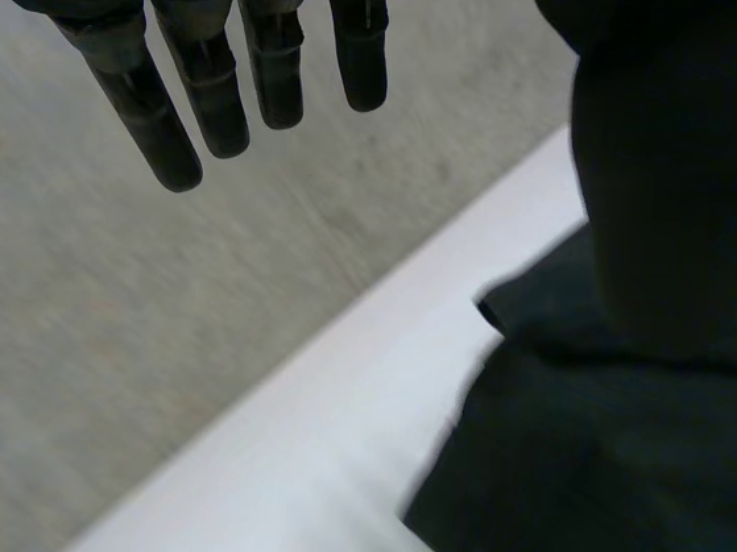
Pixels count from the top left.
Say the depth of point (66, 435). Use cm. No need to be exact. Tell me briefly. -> Around 59 cm.
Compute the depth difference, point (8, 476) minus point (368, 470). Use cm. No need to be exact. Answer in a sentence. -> It's 13 cm farther away.
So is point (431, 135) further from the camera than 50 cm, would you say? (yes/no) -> yes
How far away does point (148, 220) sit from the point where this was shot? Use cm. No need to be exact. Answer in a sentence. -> I'd estimate 61 cm.
